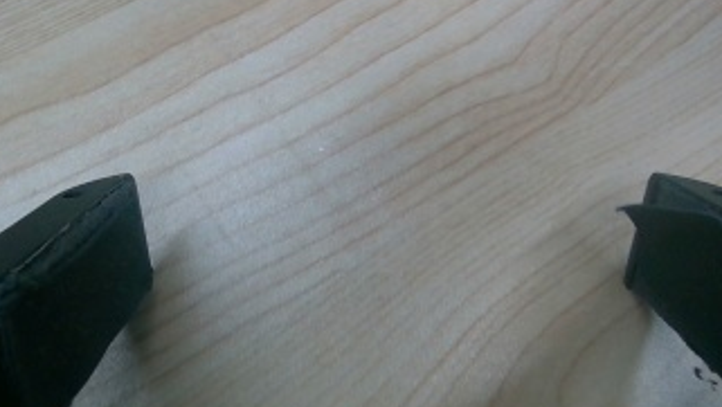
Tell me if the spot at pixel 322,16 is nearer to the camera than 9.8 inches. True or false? True
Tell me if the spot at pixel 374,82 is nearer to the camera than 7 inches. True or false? True
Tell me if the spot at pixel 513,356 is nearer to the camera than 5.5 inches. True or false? True
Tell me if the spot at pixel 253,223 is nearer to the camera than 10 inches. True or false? True
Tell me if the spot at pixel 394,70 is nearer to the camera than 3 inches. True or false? False
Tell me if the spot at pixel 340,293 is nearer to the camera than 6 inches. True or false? True
